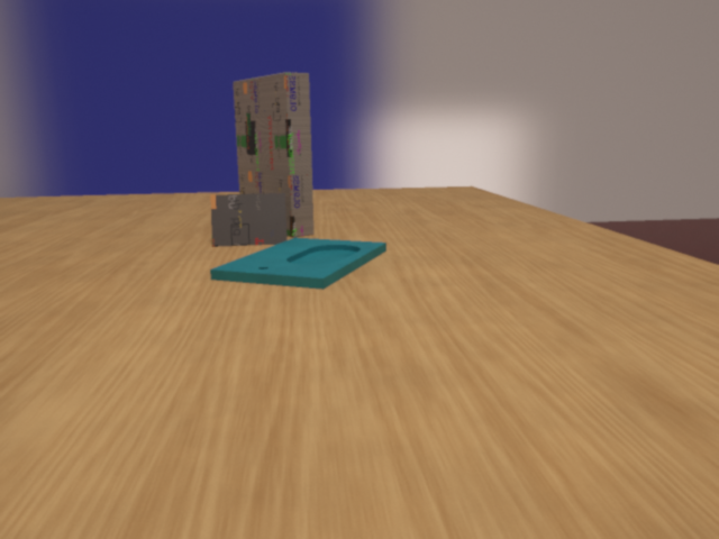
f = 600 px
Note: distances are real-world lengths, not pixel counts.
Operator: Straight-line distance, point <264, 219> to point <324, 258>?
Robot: 5 inches
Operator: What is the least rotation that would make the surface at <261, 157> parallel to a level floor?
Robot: 90 deg
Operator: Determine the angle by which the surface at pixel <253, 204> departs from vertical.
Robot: 22 deg
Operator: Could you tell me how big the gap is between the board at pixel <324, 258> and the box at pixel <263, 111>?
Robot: 2 inches
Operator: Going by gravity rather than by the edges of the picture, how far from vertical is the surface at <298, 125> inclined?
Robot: 0 deg
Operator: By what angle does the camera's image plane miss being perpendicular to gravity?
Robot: 77 deg
